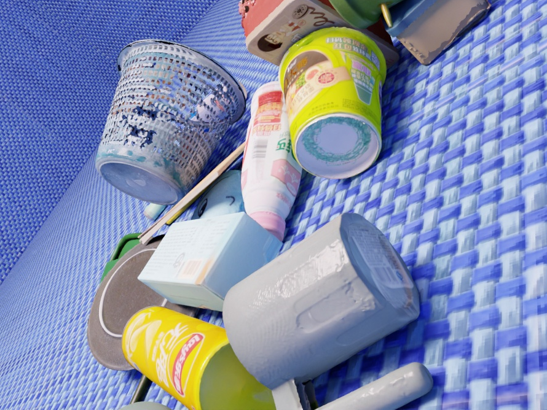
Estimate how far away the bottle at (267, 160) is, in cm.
62.0
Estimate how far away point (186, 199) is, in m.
0.749
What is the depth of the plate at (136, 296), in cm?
66.5
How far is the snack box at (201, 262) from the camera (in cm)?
54.4
